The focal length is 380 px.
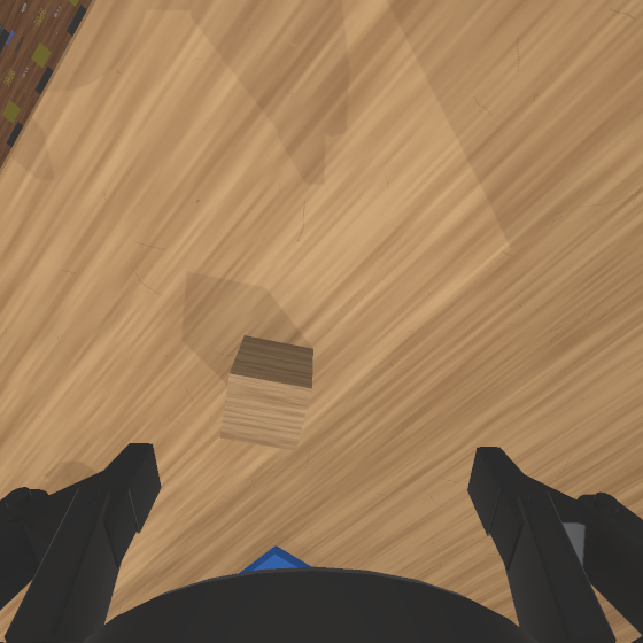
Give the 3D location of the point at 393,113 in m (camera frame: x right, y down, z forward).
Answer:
(0.026, -0.076, 0.141)

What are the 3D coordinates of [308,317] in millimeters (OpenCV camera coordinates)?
(-6, -2, 175)

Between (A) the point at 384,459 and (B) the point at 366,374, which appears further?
(A) the point at 384,459

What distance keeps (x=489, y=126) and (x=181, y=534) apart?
0.880ft

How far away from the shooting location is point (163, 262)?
0.16 meters

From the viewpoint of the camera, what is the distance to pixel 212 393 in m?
0.19

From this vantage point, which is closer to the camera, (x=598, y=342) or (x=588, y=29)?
(x=588, y=29)

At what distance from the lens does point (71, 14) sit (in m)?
0.85

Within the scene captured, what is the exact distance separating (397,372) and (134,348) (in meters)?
0.13

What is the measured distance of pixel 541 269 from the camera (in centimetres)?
16.6

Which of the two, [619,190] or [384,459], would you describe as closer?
[619,190]

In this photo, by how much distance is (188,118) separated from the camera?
0.14 m

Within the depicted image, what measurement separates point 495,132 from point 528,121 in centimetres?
1.2

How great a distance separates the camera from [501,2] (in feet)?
0.42

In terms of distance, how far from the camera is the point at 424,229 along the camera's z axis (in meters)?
0.16

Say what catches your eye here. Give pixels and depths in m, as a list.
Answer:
- cube [268,393]: 0.152 m

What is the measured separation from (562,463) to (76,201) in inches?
10.64

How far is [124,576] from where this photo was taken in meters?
0.25
